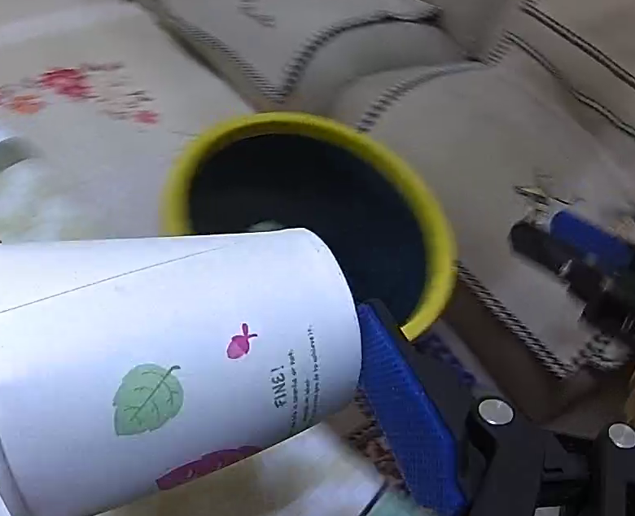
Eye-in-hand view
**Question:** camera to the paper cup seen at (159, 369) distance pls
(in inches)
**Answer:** 3.7 in

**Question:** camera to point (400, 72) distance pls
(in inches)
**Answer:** 39.1 in

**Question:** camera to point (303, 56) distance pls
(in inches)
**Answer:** 39.2 in

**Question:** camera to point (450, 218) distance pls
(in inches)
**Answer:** 34.5 in

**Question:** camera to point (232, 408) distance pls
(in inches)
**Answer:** 4.0 in

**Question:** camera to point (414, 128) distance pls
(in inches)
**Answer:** 35.7 in

